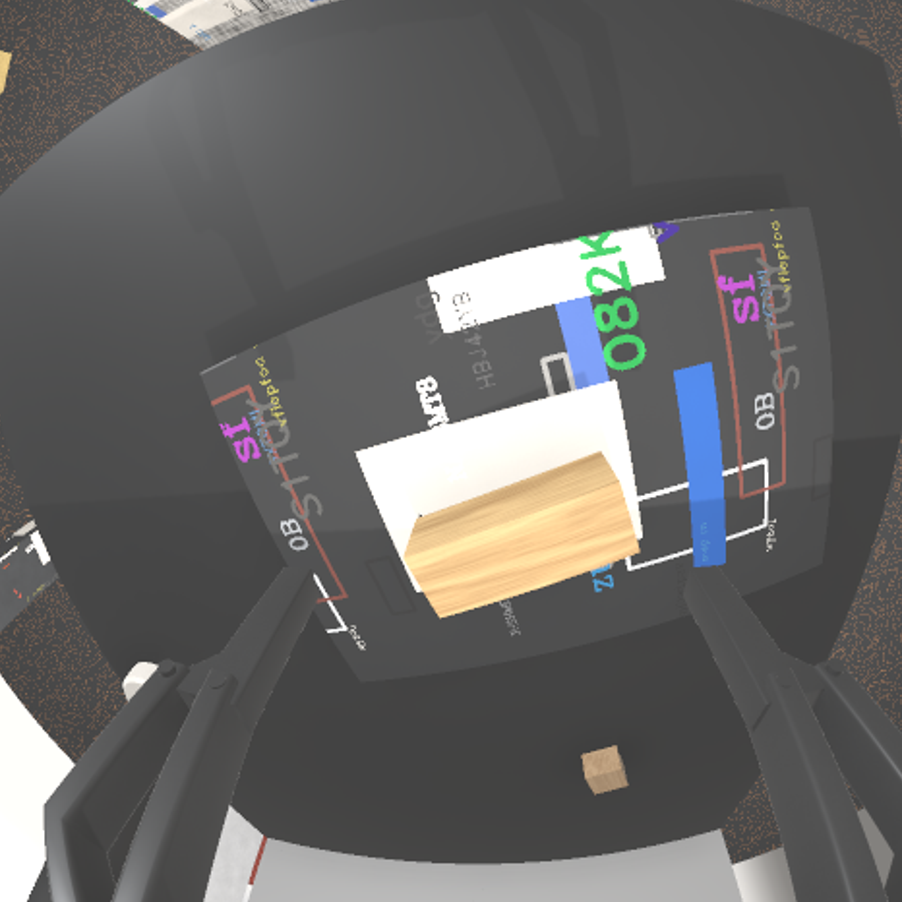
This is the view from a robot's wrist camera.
Between the block at (521, 537) and pixel (868, 539), which lies closer to the gripper fingers? Reply in plain English.
=> Among the block at (521, 537) and pixel (868, 539), the end effector's fingertips are closer to the block at (521, 537).
How far would the fingers have to move in a straight line to touch the block at (604, 769)? Reply in plain English.
=> The block at (604, 769) sits 22.0 centimetres from the gripper's fingertips.
Determine the left-right offset of the book from the fingertips. Reply in plain English.
=> I need to move sideways to line up with the book, and the move is 1.2 centimetres right.
Along the approach axis only, how far from the fingertips to the book? Reply in plain English.
=> Moving straight along its axis, the tool tip reaches the level of the book after 5.3 centimetres.
how much left or right till im lined up with pixel (721, 68)
Reply in plain English.
=> Laterally, pixel (721, 68) lies away from the gripper tips by 9.0 centimetres right.
